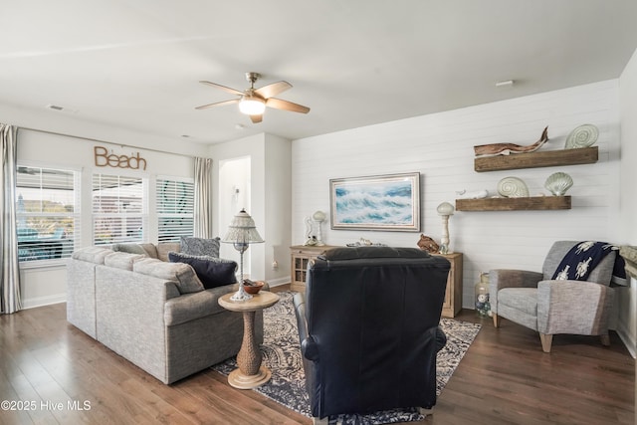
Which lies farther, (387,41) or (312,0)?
(387,41)

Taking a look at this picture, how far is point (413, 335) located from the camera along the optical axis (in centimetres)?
186

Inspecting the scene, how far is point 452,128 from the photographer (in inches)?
174

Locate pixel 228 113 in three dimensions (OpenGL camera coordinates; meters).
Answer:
(-1.29, 1.41, -4.61)

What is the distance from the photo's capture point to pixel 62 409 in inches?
82.3

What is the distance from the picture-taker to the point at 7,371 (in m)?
2.59

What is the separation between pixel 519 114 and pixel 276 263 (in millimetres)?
4254

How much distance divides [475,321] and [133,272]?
3653 millimetres

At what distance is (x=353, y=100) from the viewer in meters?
4.04

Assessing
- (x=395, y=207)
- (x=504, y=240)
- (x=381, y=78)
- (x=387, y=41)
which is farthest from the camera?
(x=395, y=207)

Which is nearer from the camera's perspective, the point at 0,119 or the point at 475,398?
the point at 475,398

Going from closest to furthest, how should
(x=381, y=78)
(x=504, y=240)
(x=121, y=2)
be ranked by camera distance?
(x=121, y=2) → (x=381, y=78) → (x=504, y=240)

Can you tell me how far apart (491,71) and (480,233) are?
6.55ft

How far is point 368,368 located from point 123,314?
7.14 feet

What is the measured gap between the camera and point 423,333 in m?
1.87

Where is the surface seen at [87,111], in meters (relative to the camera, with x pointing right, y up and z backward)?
(-3.23, 1.40, -4.48)

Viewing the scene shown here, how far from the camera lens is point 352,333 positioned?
5.81 ft

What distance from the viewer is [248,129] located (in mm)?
5473

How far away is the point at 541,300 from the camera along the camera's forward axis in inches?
116

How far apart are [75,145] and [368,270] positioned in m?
5.27

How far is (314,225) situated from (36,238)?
13.5ft

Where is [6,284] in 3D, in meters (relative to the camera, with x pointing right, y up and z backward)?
(-4.05, -0.93, -4.17)

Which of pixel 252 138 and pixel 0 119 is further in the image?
pixel 252 138
